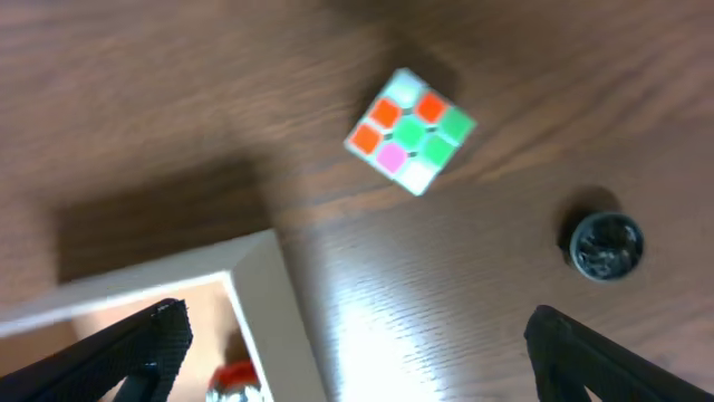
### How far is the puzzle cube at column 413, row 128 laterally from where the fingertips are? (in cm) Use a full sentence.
Relative to the jaws, the side-to-side position of the puzzle cube at column 413, row 128 is 3.5 cm to the right.

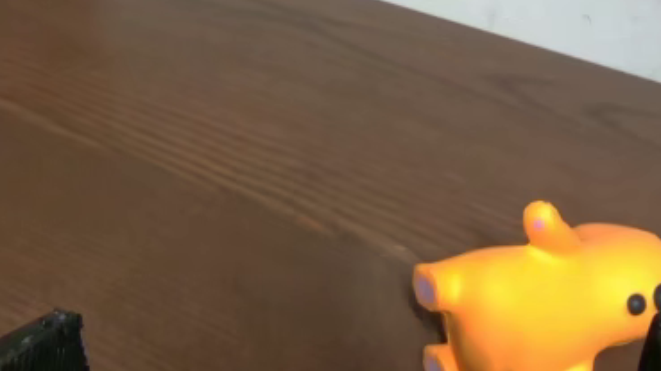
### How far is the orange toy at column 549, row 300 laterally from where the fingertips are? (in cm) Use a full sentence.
Relative to the jaws, the side-to-side position of the orange toy at column 549, row 300 is 8.2 cm to the right.

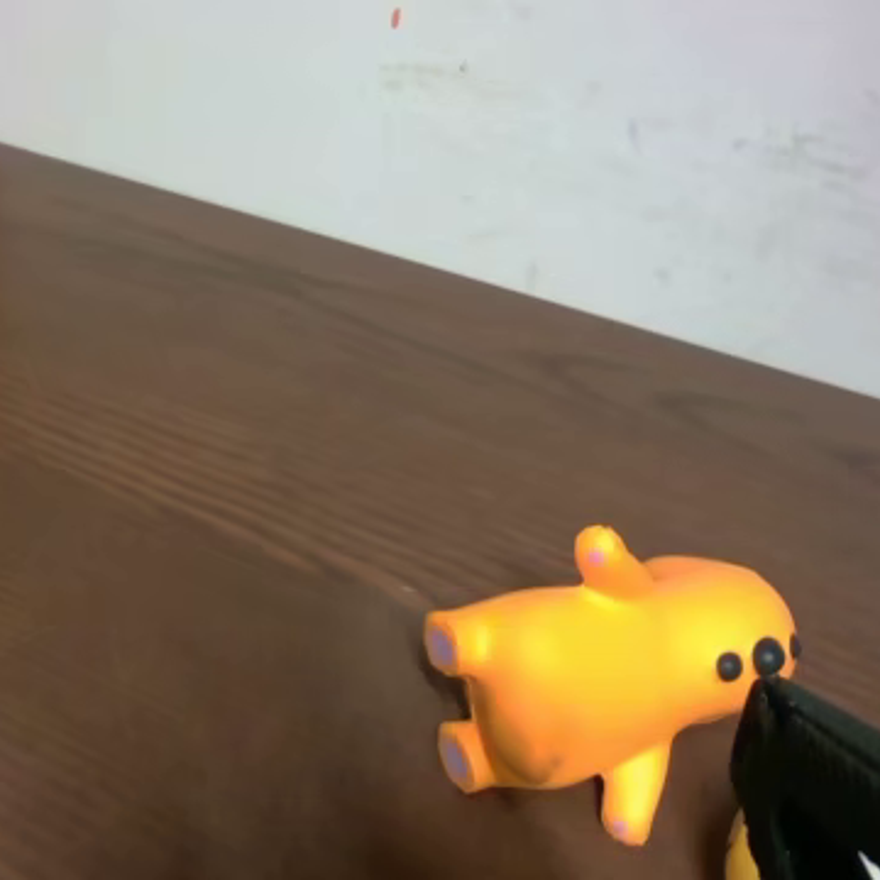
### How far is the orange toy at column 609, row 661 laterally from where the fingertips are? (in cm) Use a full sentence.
Relative to the jaws, the side-to-side position of the orange toy at column 609, row 661 is 8.2 cm to the right.

